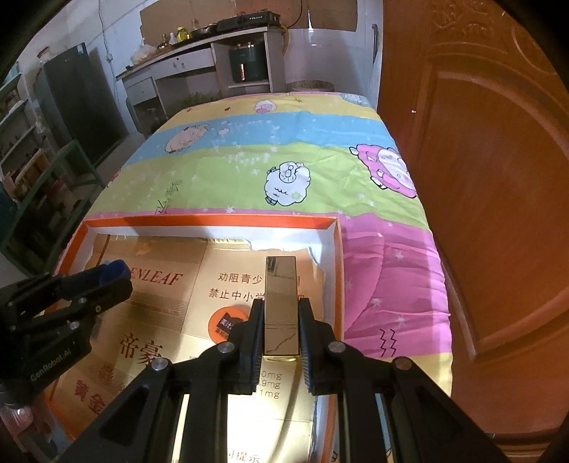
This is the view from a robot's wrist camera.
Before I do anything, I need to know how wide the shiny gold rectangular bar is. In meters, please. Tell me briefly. Just about 0.018m.
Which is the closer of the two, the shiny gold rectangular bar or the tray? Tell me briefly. The shiny gold rectangular bar is closer to the camera.
